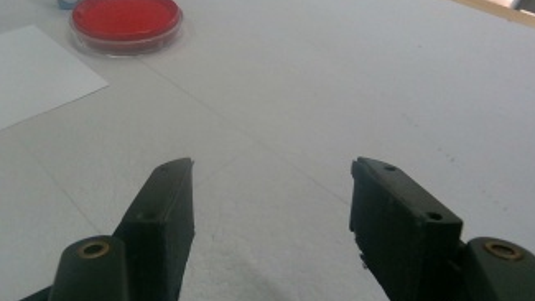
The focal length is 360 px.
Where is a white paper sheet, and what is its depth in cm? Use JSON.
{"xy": [30, 78], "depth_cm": 22.2}
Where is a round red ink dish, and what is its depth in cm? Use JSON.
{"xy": [127, 22], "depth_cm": 25.2}
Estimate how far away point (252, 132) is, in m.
0.201
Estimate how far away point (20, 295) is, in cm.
13.1
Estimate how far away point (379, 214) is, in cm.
8.4
